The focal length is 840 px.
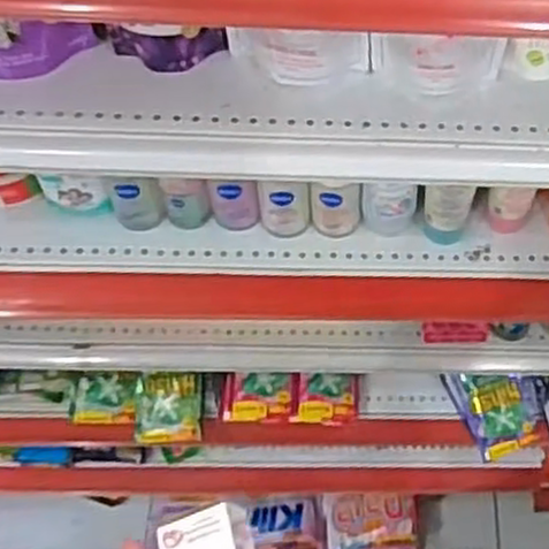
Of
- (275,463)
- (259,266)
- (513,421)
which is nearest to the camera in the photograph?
(259,266)

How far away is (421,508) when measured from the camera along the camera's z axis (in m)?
1.460

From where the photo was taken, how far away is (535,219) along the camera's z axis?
681 millimetres

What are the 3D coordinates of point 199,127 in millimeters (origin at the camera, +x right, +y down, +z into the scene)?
(-48, -98, 559)

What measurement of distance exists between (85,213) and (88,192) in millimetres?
22

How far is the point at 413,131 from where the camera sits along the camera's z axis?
1.780 ft

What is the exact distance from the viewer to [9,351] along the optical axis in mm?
911

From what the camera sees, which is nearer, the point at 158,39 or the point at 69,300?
the point at 158,39

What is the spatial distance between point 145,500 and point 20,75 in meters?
1.161

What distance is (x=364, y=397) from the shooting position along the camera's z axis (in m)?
0.982

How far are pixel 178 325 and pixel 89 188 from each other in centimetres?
23.7

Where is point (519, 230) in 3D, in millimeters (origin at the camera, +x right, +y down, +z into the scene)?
(205, -36, 680)

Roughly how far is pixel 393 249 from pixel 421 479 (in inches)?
23.95

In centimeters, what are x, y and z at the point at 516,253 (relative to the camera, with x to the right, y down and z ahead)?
(19.9, -1.6, 67.3)

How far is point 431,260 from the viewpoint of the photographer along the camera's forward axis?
0.677 metres

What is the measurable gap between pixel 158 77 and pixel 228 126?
0.215 feet

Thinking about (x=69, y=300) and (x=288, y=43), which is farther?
(x=69, y=300)

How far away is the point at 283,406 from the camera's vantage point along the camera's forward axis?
3.194 feet

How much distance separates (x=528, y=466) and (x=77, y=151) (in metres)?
0.794

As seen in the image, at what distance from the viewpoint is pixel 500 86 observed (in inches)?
22.03

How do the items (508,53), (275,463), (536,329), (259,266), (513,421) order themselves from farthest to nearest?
(275,463)
(513,421)
(536,329)
(259,266)
(508,53)

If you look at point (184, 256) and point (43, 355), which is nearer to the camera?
point (184, 256)

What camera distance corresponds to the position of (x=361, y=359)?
0.884m
